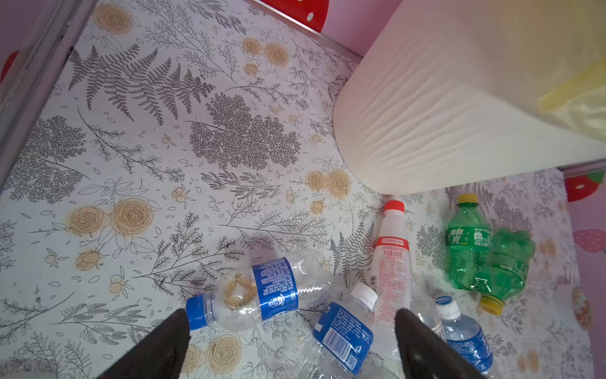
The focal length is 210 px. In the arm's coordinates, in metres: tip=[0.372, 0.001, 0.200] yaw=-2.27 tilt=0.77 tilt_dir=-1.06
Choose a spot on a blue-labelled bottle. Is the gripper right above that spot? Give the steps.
Blue-labelled bottle: pixel (259, 291)
Where the gripper would land: (249, 284)
Offset right in the image ≈ 0.011 m
Offset up in the image ≈ -0.007 m
Image right, in the arm's axes = (cos(yaw), sin(yaw)) = (cos(-2.27), sin(-2.27)) = (-0.644, -0.765)
Image up, in the arm's axes = (-sin(yaw), cos(yaw)) = (0.765, -0.644)
Move = offset right * image right + offset up * image up = 0.011 * (-0.644, -0.765) + (-0.007) * (0.765, -0.644) = (-0.012, -0.004) m
Goal = tip + move = (0.372, 0.001) + (-0.012, -0.004) = (0.360, -0.003) m
Distance to move = sqrt((-0.012)^2 + (-0.004)^2) = 0.013 m
Lined up (within 0.02 m)? 0.013 < 0.02, so yes
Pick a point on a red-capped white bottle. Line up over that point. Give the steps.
Red-capped white bottle: pixel (390, 269)
Where the gripper would land: (249, 284)
Offset right in the image ≈ 0.194 m
Offset up in the image ≈ 0.009 m
Image right, in the arm's axes = (cos(yaw), sin(yaw)) = (cos(-2.27), sin(-2.27)) = (-0.644, -0.765)
Image up, in the arm's axes = (-sin(yaw), cos(yaw)) = (0.765, -0.644)
Move = offset right * image right + offset up * image up = 0.194 * (-0.644, -0.765) + 0.009 * (0.765, -0.644) = (-0.118, -0.154) m
Goal = tip + move = (0.372, 0.001) + (-0.118, -0.154) = (0.254, -0.153) m
Distance to move = sqrt((-0.118)^2 + (-0.154)^2) = 0.194 m
Lined up to begin with (within 0.02 m)? 0.194 >= 0.02, so no
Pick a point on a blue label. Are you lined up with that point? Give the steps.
Blue label: pixel (341, 332)
Where the gripper would land: (249, 284)
Offset right in the image ≈ 0.109 m
Offset up in the image ≈ -0.053 m
Image right, in the arm's axes = (cos(yaw), sin(yaw)) = (cos(-2.27), sin(-2.27)) = (-0.644, -0.765)
Image up, in the arm's axes = (-sin(yaw), cos(yaw)) = (0.765, -0.644)
Move = offset right * image right + offset up * image up = 0.109 * (-0.644, -0.765) + (-0.053) * (0.765, -0.644) = (-0.111, -0.049) m
Goal = tip + move = (0.372, 0.001) + (-0.111, -0.049) = (0.261, -0.048) m
Distance to move = sqrt((-0.111)^2 + (-0.049)^2) = 0.121 m
Lined up (within 0.02 m)? 0.121 >= 0.02, so no
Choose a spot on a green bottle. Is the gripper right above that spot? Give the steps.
Green bottle: pixel (470, 232)
Where the gripper would land: (249, 284)
Offset right in the image ≈ 0.373 m
Offset up in the image ≈ 0.061 m
Image right, in the arm's axes = (cos(yaw), sin(yaw)) = (cos(-2.27), sin(-2.27)) = (-0.644, -0.765)
Image up, in the arm's axes = (-sin(yaw), cos(yaw)) = (0.765, -0.644)
Move = offset right * image right + offset up * image up = 0.373 * (-0.644, -0.765) + 0.061 * (0.765, -0.644) = (-0.194, -0.325) m
Goal = tip + move = (0.372, 0.001) + (-0.194, -0.325) = (0.178, -0.324) m
Distance to move = sqrt((-0.194)^2 + (-0.325)^2) = 0.378 m
Lined up (within 0.02 m)? 0.378 >= 0.02, so no
